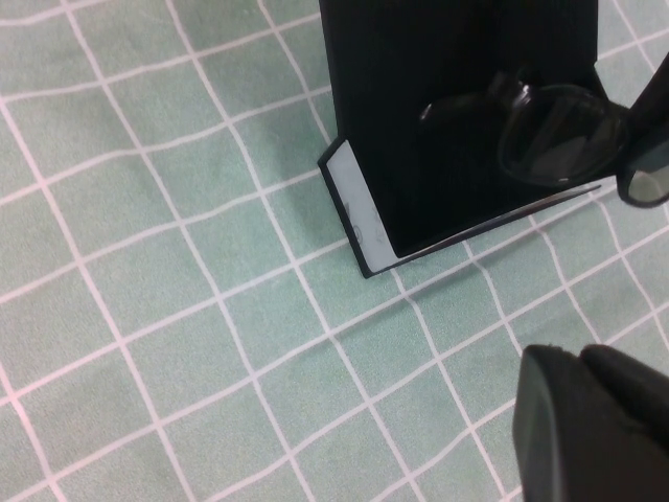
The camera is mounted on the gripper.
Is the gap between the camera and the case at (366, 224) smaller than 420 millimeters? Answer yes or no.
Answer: Yes
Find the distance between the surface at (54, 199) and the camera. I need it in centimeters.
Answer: 28.8 centimeters
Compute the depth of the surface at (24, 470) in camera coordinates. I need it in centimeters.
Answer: 26.5 centimeters
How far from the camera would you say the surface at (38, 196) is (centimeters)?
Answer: 28.7 centimeters
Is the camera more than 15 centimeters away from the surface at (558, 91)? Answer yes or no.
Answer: Yes
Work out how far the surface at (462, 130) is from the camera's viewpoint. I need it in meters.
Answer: 0.300 meters
